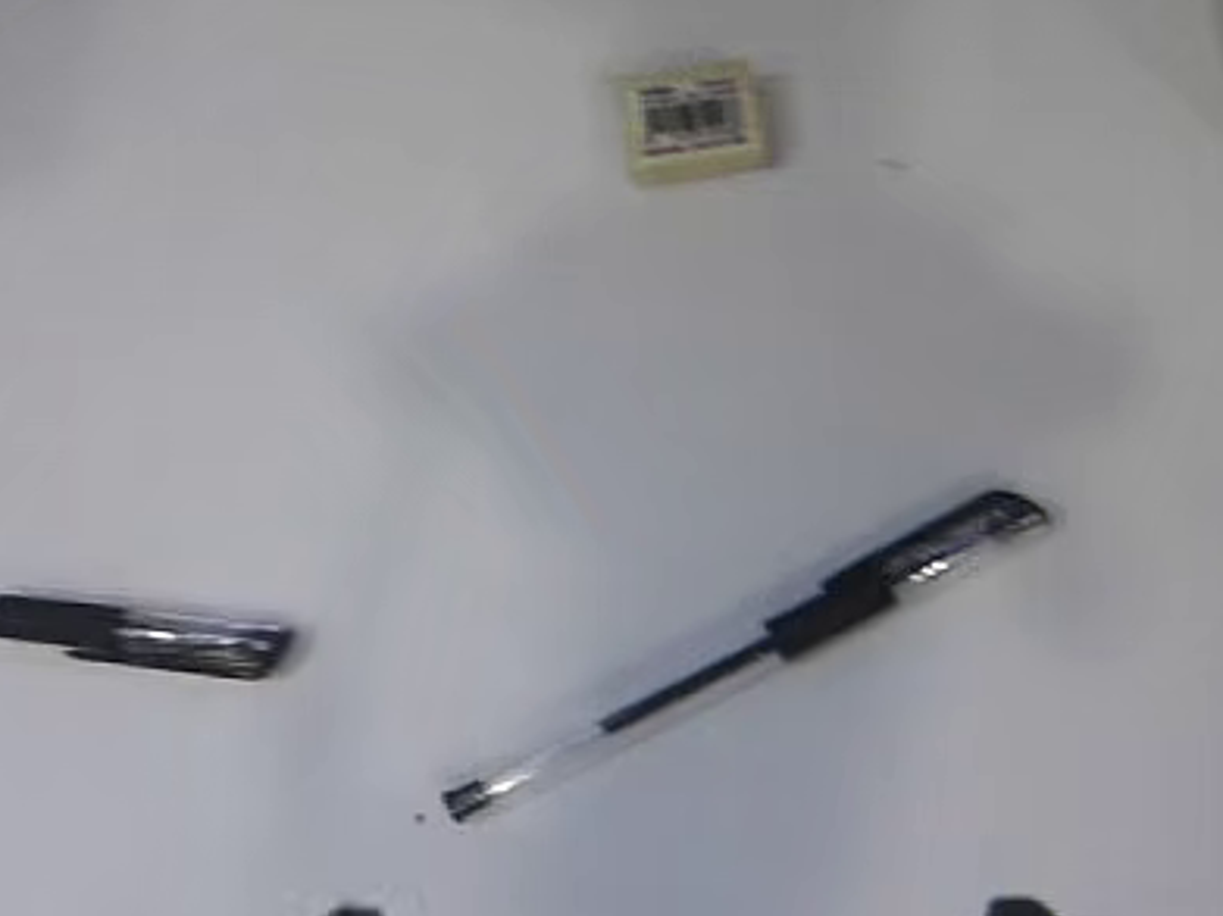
What's the minimum gripper opening that fits around the eraser at (702,114)? Tell me briefly.

The breadth of the eraser at (702,114) is about 3.4 cm.

Tell me the distance between the camera and the pen at (745,658). Answer in a sentence.

From where the picture was taken, the pen at (745,658) is about 34.8 cm away.

How far back from the lens is the eraser at (702,114)? Answer in a sentence.

Seen from the camera, the eraser at (702,114) lies at a depth of 35.5 cm.

Let me check the distance from the eraser at (702,114) to the pen at (745,658). Answer in a sentence.

The distance of the eraser at (702,114) from the pen at (745,658) is about 12.6 cm.

